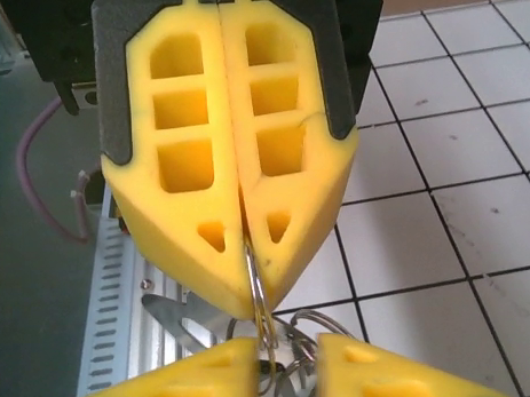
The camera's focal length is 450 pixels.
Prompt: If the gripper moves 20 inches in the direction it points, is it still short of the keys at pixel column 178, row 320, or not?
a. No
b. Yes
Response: a

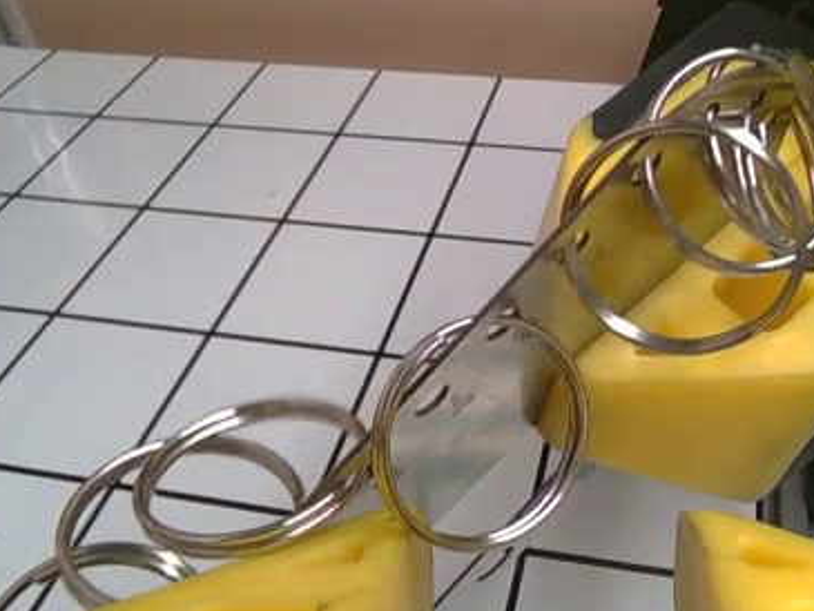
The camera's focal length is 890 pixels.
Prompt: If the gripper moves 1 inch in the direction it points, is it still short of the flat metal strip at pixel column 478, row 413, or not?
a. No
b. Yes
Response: a

